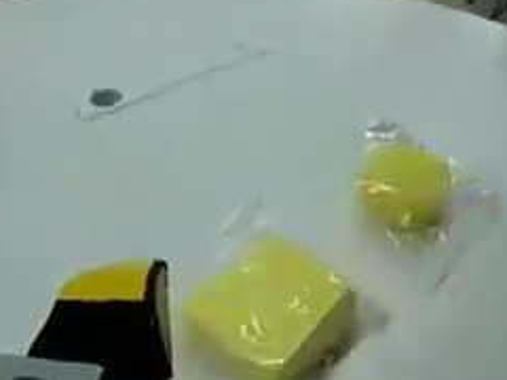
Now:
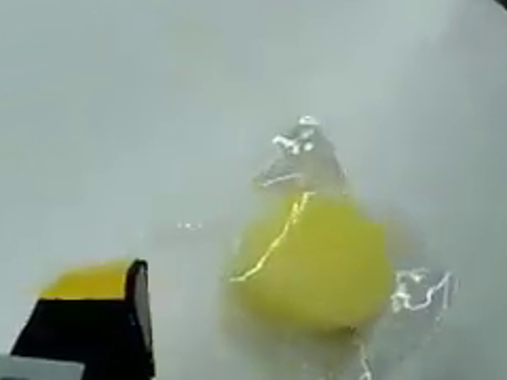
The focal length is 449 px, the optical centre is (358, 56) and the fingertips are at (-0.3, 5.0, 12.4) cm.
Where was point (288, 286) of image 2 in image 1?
[385, 195]
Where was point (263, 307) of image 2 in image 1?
[372, 207]
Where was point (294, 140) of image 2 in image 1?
[383, 132]
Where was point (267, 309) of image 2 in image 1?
[375, 207]
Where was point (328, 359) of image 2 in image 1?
[421, 243]
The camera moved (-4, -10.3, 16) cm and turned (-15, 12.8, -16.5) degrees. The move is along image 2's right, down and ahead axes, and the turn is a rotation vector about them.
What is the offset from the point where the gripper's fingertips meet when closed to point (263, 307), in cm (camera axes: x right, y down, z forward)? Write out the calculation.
Same point in image 1: (372, 207)
Lens distortion: too large to triangulate
Depth by eye ≈ 17.2 cm
Right of the camera ≈ -4.2 cm
Down from the camera ≈ 11.0 cm
Offset = (right, down, depth) - fingertips = (-4.2, 11.0, 17.2) - (-0.3, 5.0, 12.4) = (-3.9, 6.0, 4.8) cm
If I closed now, would that point be between the fingertips? no
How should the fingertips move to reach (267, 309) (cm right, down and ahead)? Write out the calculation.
Same point in image 1: (375, 207)
Lens distortion: too large to triangulate
Depth by eye ≈ 17.2 cm
Right of the camera ≈ -4.0 cm
Down from the camera ≈ 11.1 cm
Offset = (right, down, depth) - fingertips = (-4.0, 11.1, 17.2) - (-0.3, 5.0, 12.4) = (-3.7, 6.1, 4.8) cm
If I closed now, would that point be between the fingertips? no
